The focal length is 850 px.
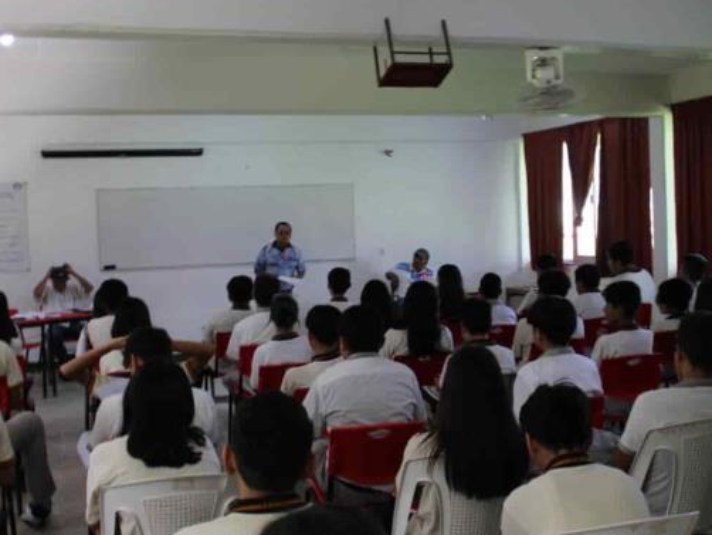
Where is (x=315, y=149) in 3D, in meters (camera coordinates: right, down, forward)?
(-0.50, -1.45, 10.50)

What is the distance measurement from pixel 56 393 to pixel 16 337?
1.29 metres

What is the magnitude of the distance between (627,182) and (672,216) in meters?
0.86

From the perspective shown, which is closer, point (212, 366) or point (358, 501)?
point (358, 501)

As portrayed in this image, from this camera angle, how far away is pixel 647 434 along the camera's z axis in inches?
106

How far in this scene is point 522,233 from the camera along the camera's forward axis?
1159 cm

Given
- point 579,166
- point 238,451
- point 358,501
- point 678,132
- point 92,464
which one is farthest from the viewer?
point 579,166

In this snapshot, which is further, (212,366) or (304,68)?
(304,68)

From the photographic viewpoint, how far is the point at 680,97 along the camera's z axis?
8.44m

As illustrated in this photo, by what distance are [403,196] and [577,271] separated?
474 cm

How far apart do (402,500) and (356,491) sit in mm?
754

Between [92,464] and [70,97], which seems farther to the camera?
[70,97]

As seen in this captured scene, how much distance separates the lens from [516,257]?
11.6 metres

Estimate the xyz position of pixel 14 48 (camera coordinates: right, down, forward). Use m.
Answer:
(-2.61, -1.67, 6.57)

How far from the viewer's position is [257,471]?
1.88 metres

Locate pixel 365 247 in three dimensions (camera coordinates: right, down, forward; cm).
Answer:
(12, -25, 1077)

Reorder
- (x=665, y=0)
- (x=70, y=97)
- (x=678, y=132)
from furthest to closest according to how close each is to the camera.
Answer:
(x=678, y=132) > (x=70, y=97) > (x=665, y=0)

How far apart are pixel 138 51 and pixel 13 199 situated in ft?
11.2

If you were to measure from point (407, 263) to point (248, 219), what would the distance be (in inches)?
83.0

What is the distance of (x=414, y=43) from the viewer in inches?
191

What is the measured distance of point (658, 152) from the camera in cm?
882

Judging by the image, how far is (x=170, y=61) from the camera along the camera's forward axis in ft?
23.5

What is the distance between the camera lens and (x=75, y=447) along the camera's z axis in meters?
5.83
